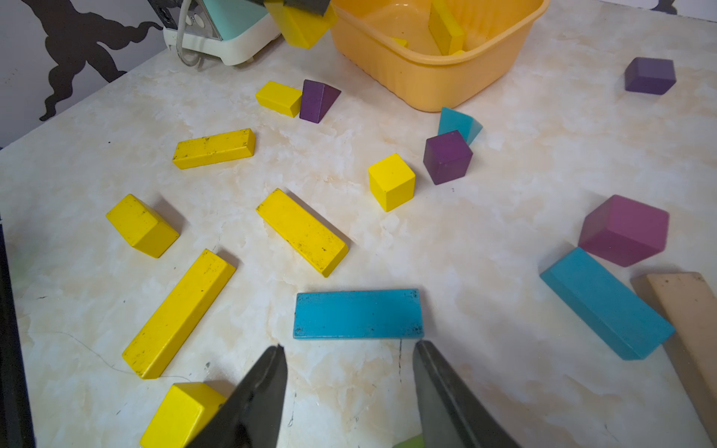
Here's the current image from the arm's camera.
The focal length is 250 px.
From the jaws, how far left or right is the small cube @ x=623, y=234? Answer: Right: 176mm
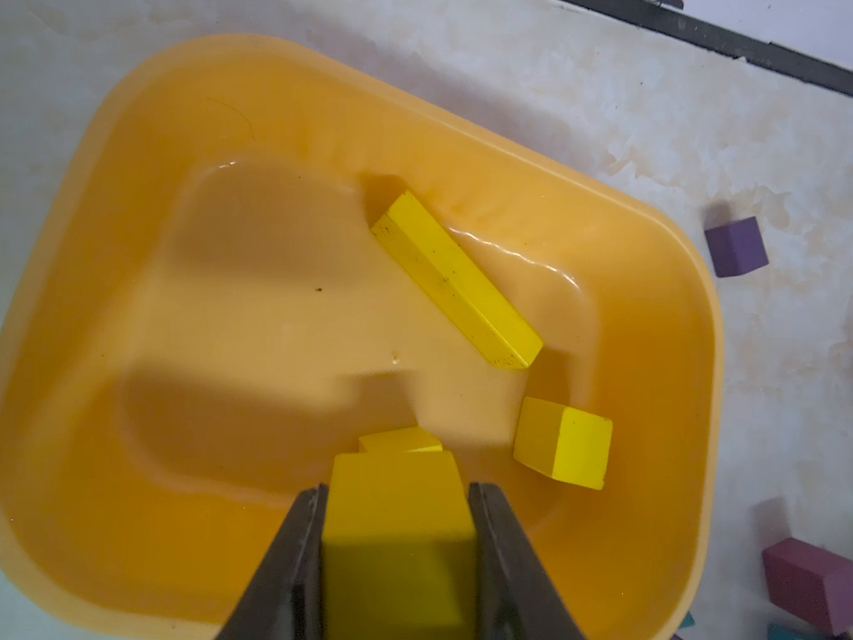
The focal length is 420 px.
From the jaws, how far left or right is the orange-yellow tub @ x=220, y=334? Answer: Left: 72mm
